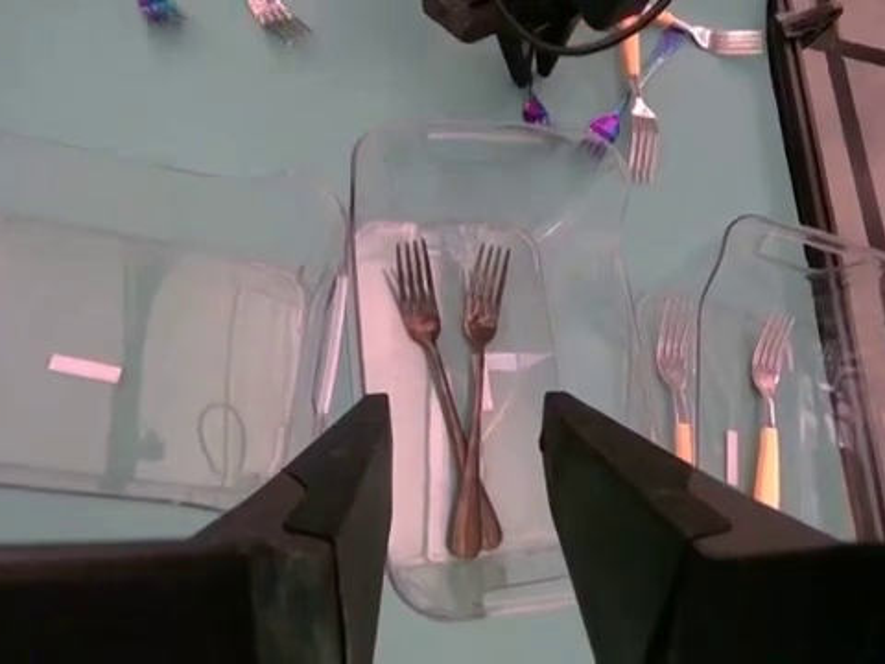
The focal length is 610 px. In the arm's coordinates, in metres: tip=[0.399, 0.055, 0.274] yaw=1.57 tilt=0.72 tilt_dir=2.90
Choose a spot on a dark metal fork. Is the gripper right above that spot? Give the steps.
Dark metal fork: at (415, 294)
Going straight down, the gripper lands at: (336, 507)
Error right in the image ≈ 0.047 m
Error up in the image ≈ 0.139 m
Image right, in the arm's axes = (cos(yaw), sin(yaw)) = (cos(1.57), sin(1.57)) = (0.001, 1.000)
Image up, in the arm's axes = (-sin(yaw), cos(yaw)) = (-1.000, 0.001)
Move = error right × image right + error up × image up = 0.047 × (0.001, 1.000) + 0.139 × (-1.000, 0.001) = (-0.139, 0.047) m
New position = tip + move = (0.399, 0.055) + (-0.139, 0.047) = (0.260, 0.102) m
Length of the move = √((-0.139)² + 0.047²) = 0.147 m
Lined up (within 0.02 m)? 0.147 ≥ 0.02, so no
